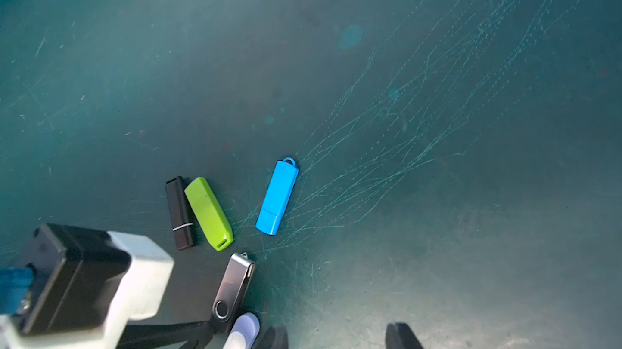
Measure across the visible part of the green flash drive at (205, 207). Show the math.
Real span ≈ 6.0 cm
Opposite edges: (192, 180), (225, 247)
Apparent span = √((225 - 192)² + (247 - 180)²) = 75 px
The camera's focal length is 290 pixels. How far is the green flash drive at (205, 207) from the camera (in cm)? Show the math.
Depth = focal length · real span / apparent span = 290 · 6.0 / 75 = 23.2 cm
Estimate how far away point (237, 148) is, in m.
0.243
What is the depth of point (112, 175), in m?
0.282
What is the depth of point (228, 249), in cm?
23.7
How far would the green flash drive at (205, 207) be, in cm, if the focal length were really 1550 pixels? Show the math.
Depth = focal length · real span / apparent span = 1550 · 6.0 / 75 = 124.0 cm
